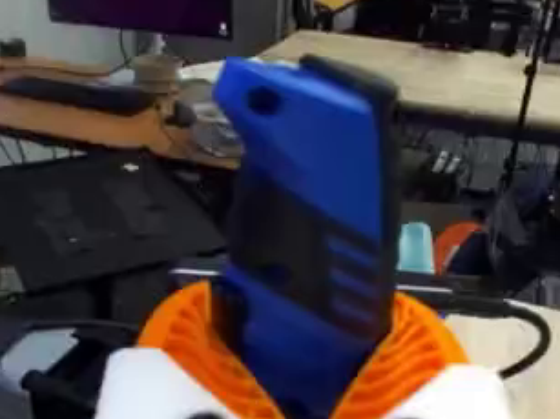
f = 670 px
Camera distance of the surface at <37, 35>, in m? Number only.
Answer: 2.63
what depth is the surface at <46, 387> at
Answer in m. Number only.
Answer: 0.37
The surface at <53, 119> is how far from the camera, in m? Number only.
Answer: 1.69
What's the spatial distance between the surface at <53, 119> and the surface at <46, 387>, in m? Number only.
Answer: 1.43
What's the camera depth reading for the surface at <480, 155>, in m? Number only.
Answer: 3.63
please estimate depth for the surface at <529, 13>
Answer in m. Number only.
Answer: 4.19
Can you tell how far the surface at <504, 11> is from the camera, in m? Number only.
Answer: 4.19
